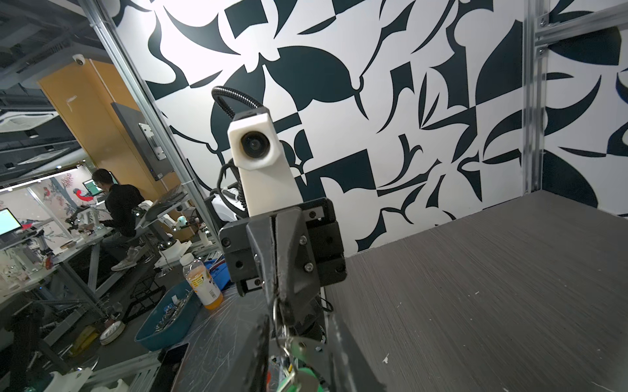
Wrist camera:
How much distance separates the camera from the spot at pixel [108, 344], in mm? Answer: Roughly 2073 millimeters.
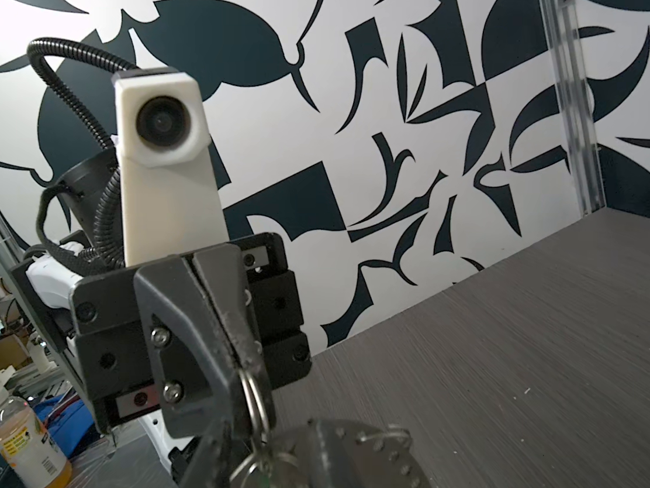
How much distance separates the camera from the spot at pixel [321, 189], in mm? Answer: Roughly 727 millimeters.
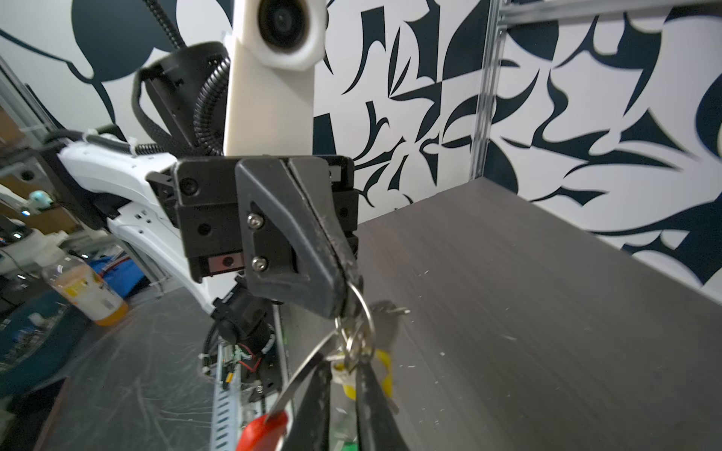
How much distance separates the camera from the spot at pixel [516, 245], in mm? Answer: Roughly 583 millimeters.
